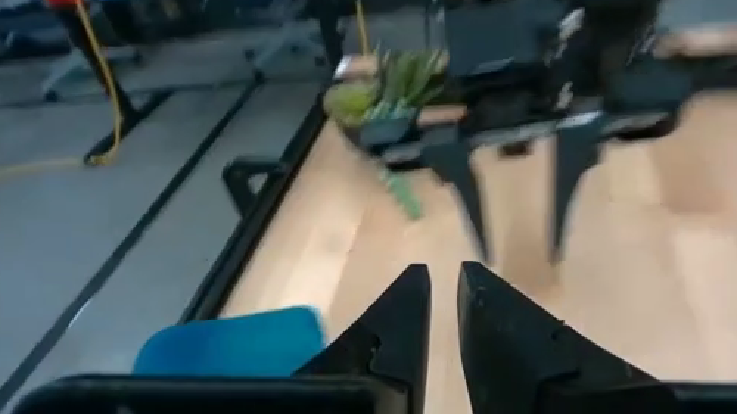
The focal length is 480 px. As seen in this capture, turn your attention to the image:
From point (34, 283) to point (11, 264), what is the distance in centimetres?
23.2

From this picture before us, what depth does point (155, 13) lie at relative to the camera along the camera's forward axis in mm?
3517

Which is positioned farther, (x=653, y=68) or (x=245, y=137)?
(x=245, y=137)

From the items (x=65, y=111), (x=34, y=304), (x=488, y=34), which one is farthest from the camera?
(x=65, y=111)

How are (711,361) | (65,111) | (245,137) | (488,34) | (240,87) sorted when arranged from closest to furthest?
(488,34)
(711,361)
(245,137)
(240,87)
(65,111)

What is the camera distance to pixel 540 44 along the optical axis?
0.230 m

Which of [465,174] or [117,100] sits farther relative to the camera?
[117,100]

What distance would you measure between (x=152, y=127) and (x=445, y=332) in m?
2.693

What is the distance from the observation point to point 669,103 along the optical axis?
0.245 meters

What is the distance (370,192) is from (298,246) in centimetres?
9.7

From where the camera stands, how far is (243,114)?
2582mm

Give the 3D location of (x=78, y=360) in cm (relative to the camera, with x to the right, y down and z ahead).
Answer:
(-90.1, 47.8, 154.8)

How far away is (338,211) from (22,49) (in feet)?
14.228

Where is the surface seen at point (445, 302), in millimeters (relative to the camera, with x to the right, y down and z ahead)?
(63, 77, 383)

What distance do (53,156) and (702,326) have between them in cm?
307.0

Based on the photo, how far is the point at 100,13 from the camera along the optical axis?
345.9cm

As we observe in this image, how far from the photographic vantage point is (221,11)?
11.019 feet

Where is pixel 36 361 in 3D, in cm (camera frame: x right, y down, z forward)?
(-105.1, 49.1, 158.1)

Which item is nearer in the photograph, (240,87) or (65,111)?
(240,87)

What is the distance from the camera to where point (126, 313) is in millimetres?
1652

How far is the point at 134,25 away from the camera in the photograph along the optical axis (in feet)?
11.748

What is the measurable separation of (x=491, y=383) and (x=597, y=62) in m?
0.232

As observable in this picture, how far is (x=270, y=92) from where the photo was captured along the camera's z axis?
107.08 inches
